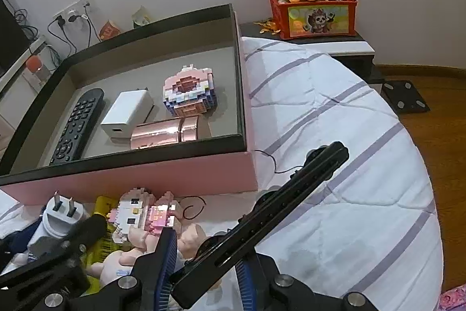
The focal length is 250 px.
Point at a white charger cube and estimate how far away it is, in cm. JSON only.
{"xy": [131, 108], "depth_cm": 23.4}
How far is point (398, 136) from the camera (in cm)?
16.1
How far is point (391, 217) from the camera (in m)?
0.13
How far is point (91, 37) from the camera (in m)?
1.01
